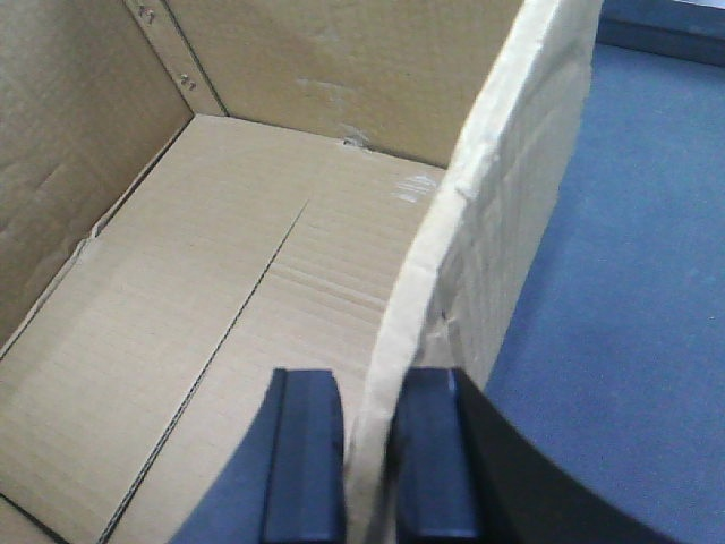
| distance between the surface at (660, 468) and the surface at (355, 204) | 322 mm |
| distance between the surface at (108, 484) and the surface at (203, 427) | 54 mm |
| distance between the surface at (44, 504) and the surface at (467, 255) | 286 mm |
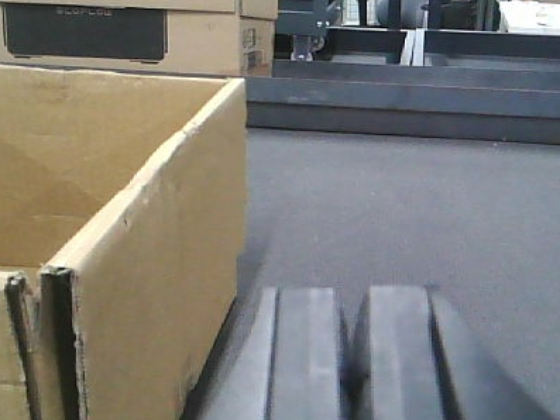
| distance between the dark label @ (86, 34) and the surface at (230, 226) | 625 mm |
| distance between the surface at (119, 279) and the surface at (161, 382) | 119 mm |
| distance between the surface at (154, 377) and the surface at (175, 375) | 48 mm |
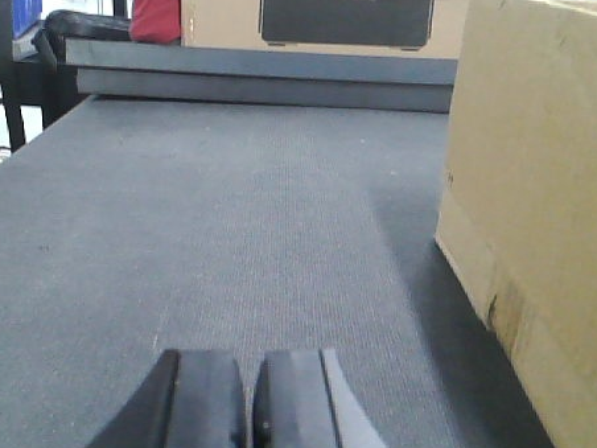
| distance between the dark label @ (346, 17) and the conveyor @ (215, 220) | 488 mm |
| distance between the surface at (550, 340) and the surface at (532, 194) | 74 mm |
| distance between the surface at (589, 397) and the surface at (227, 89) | 746 mm |
